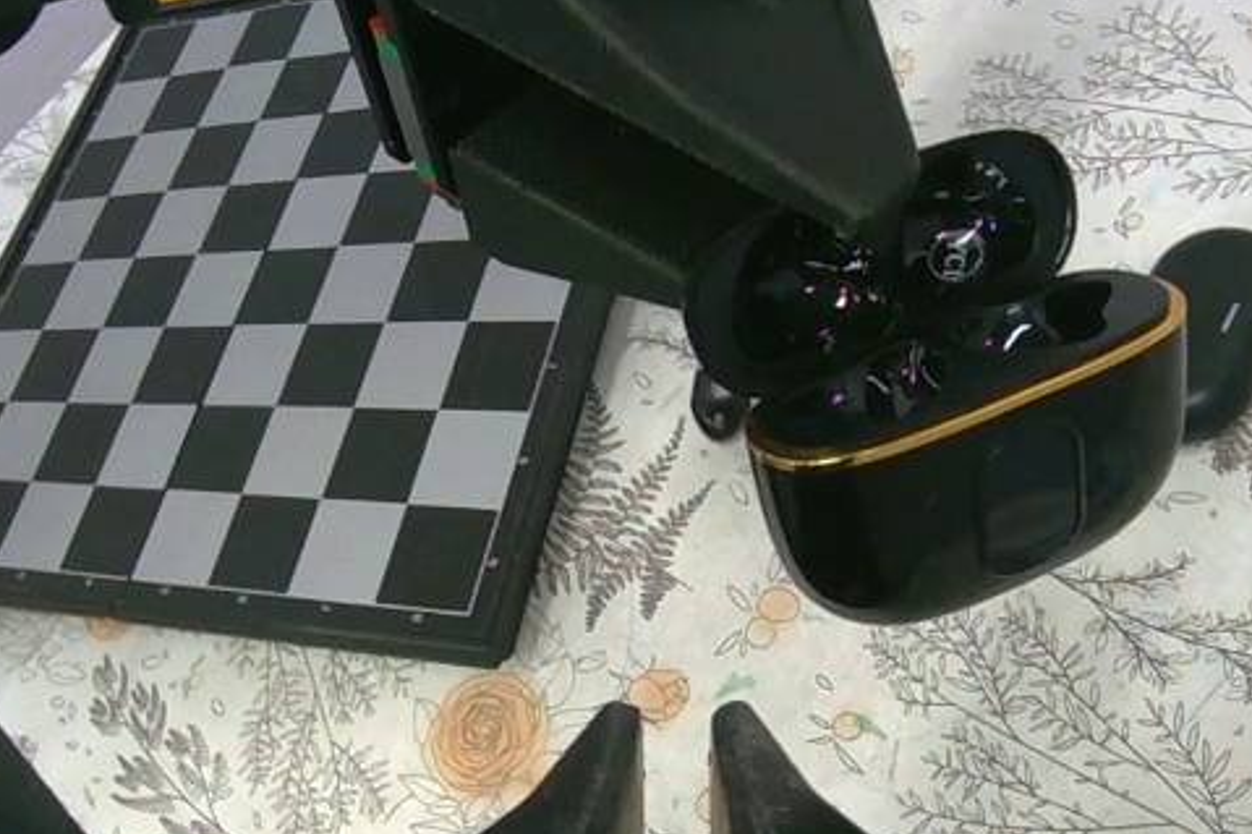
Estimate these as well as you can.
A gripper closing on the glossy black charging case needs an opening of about 0.052 meters.
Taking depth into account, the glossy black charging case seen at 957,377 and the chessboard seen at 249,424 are 0.343 meters apart.
